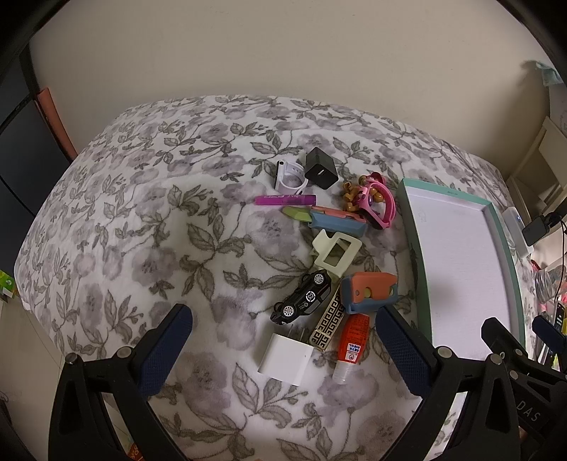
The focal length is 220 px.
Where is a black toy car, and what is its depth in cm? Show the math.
Pixel: (314, 288)
Opposite edges: (278, 324), (327, 273)
Span in the image = sqrt((327 - 278)^2 + (324 - 273)^2) = 71 px
True span ≈ 6.9 cm
Distance from the camera = focal length * true span / span in the image = 220 * 6.9 / 71 = 21.4 cm
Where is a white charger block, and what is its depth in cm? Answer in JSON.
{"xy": [286, 357], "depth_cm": 18.0}
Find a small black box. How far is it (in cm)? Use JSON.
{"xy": [319, 165], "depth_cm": 27.5}
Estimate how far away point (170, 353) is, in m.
0.08
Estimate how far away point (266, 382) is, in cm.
18.9
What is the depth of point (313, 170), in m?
0.28
